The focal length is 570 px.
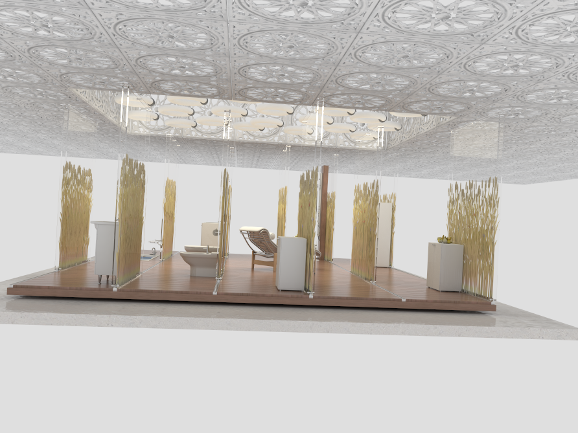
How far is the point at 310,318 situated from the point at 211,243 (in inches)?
285

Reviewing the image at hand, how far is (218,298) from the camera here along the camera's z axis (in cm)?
738

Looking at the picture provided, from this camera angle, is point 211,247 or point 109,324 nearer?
point 109,324

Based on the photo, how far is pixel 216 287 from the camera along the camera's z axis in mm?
8034

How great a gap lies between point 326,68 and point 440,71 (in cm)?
133

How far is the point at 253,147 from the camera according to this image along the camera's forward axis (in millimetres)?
14935

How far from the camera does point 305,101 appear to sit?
28.7ft

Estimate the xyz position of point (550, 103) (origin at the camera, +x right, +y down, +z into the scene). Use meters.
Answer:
(3.68, -1.59, 7.98)

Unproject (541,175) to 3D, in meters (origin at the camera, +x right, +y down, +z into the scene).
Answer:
(7.98, -1.31, 17.95)

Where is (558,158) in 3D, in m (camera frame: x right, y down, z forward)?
(6.53, -1.41, 13.72)

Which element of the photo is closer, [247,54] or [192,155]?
[247,54]

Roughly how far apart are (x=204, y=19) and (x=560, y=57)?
3621mm

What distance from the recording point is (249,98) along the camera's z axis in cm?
877

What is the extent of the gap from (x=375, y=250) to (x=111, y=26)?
5505mm

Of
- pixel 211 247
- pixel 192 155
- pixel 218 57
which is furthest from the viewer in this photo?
pixel 192 155

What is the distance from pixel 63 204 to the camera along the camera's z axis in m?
9.04

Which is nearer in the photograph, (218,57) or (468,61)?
(468,61)

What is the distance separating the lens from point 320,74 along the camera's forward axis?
278 inches

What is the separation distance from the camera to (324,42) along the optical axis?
5.80 m

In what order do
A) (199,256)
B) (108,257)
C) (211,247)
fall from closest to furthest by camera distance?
(108,257) → (199,256) → (211,247)

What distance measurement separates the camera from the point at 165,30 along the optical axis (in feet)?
18.9

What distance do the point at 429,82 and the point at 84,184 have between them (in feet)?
20.4

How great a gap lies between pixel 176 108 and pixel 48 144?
727cm
